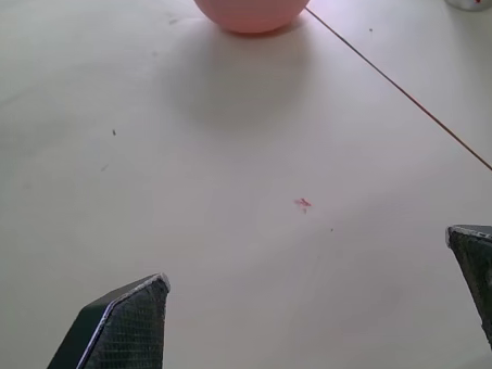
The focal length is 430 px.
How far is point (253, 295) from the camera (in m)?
0.257
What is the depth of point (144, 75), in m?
0.381
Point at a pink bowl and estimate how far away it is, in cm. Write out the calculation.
Position in the image: (243, 7)
Endpoints: (199, 7), (304, 7)
Apparent size = 304 - 199 = 105 px
Real size ≈ 9.3 cm
Distance from the camera = focal length × real size / apparent size = 430 × 9.3 / 105 = 38.1 cm
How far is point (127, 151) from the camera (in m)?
0.333
